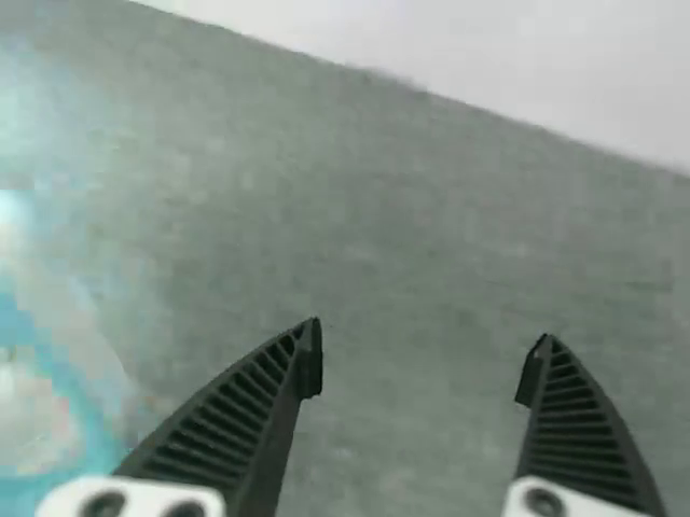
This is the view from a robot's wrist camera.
Prompt: Estimate depth: the pouch @ <32, 357>. No need to be exact. Answer in a sentence.
Response: Measured from the camera, the pouch @ <32, 357> is 32 centimeters away.

Prompt: Need depth of point <335, 166> from the camera. No need to be exact. Answer in a sentence.
Response: Looking through the camera, point <335, 166> is about 38 centimeters away.

Prompt: Point <295, 276>: less than 60 centimeters from camera? Yes or no?
Response: Yes.

